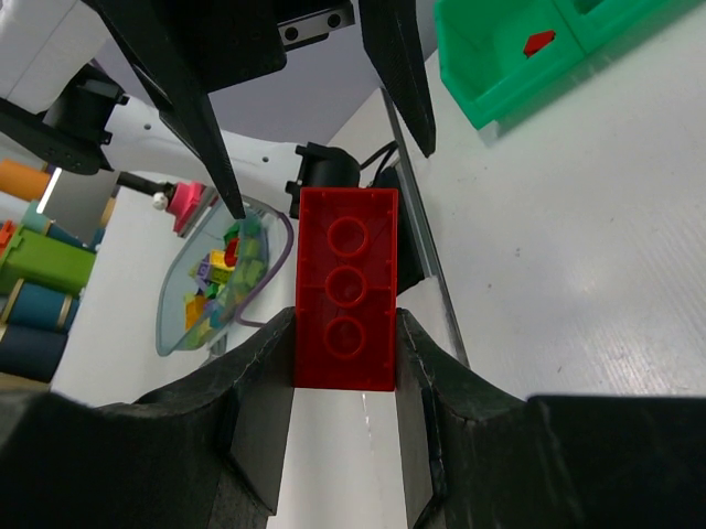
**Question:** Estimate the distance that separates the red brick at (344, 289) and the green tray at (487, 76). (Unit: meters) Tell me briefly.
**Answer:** I'd say 0.461 m.

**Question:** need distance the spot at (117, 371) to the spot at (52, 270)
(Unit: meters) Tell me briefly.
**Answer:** Approximately 1.190 m.

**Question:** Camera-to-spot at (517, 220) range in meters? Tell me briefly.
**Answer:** 0.413 m, roughly.

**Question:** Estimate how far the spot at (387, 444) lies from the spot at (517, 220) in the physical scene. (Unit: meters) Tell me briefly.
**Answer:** It comes to 0.262 m.

